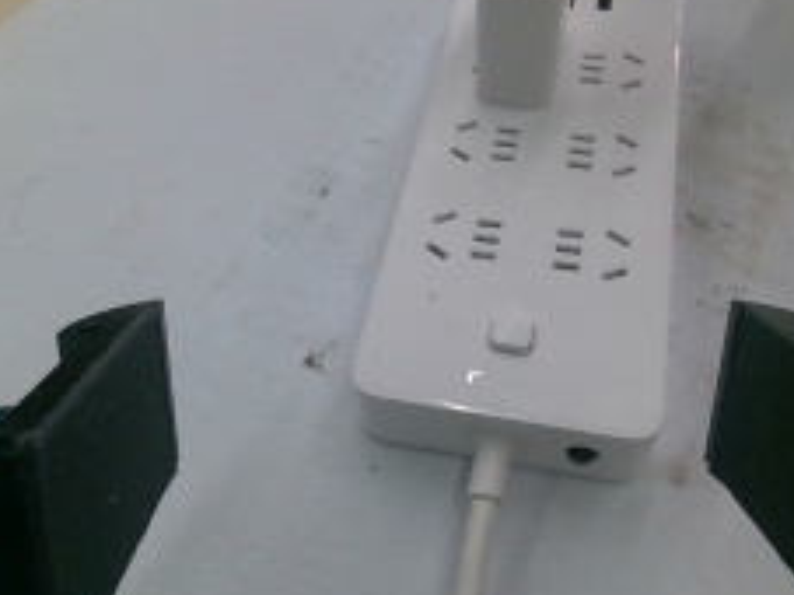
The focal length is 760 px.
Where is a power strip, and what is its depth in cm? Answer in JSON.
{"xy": [515, 327], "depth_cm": 21.7}
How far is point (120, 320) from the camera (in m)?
0.10
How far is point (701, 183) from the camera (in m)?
0.28
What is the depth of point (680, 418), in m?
0.23
